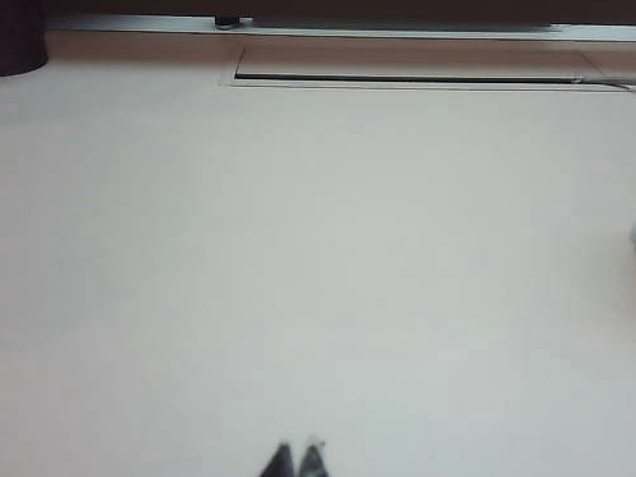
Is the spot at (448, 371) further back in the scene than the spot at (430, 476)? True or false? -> true
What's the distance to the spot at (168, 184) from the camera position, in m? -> Approximately 0.40 metres.
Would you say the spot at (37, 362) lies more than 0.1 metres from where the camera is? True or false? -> true
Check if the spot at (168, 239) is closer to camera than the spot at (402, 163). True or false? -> true
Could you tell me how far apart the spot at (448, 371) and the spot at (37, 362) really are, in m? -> The distance is about 0.19 metres.
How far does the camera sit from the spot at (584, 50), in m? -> The depth is 0.61 metres.
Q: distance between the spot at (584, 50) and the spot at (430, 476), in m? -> Looks like 0.54 metres.
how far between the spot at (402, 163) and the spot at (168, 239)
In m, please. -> roughly 0.18 metres
